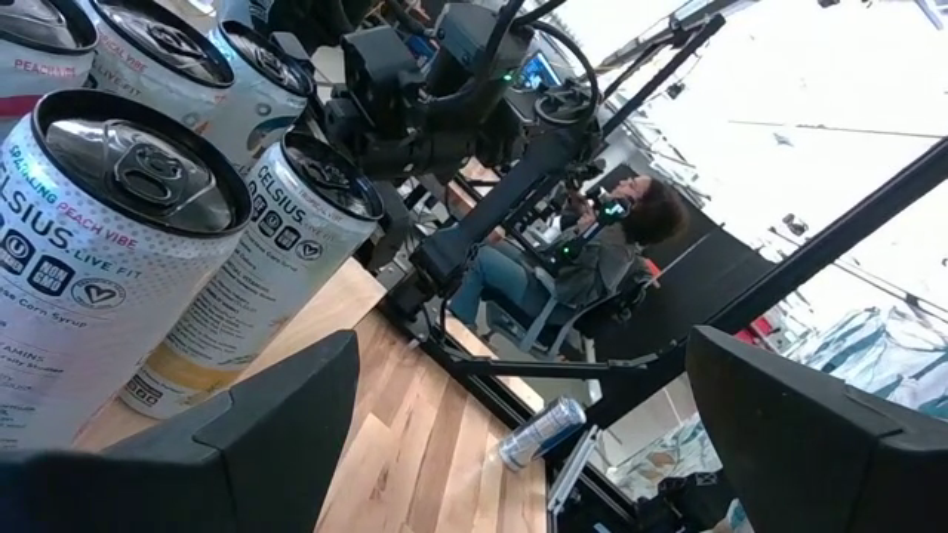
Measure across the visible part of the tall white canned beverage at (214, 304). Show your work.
Physical span ≈ 16.3 cm
Edge pixels: (126, 400), (347, 162)
Span in pixels = √((347 - 126)² + (400 - 162)²) = 325 px
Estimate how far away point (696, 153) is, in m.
4.907
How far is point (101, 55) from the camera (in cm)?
16.3
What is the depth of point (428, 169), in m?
0.385
